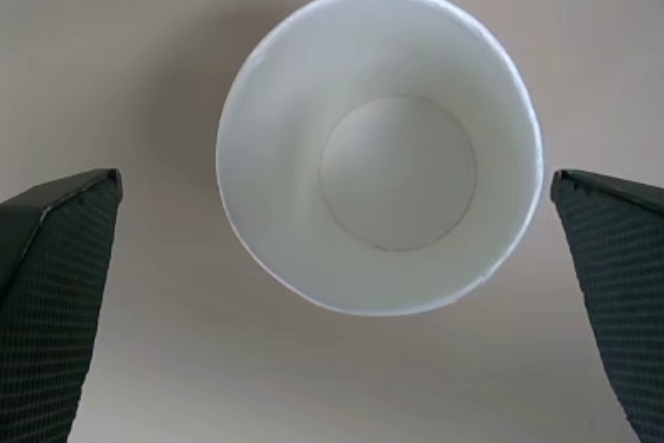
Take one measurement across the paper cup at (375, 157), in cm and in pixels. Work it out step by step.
Physical size: about 8.0 cm
Opposite edges: (265, 268), (495, 38)
Size in the image = sqrt((495 - 265)^2 + (268 - 38)^2) = 325 px
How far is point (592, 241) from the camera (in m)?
0.093
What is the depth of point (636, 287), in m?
0.081
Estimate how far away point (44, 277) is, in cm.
7.3
